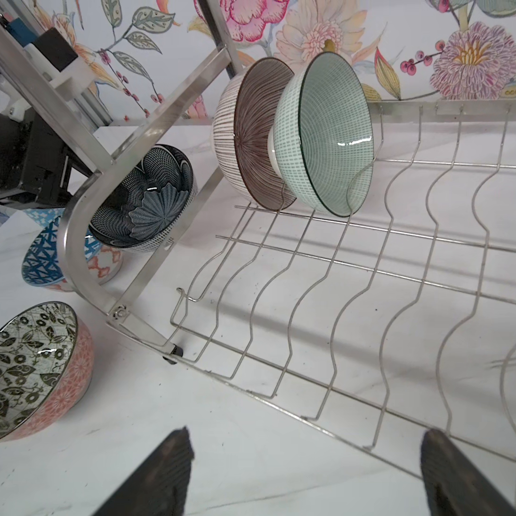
gap fingertips the pale green bowl seen at (321, 136) ... 24.6 cm
the orange floral bowl seen at (26, 379) lateral side ... left
axial distance tip to the orange floral bowl seen at (26, 379) ... 17.4 cm
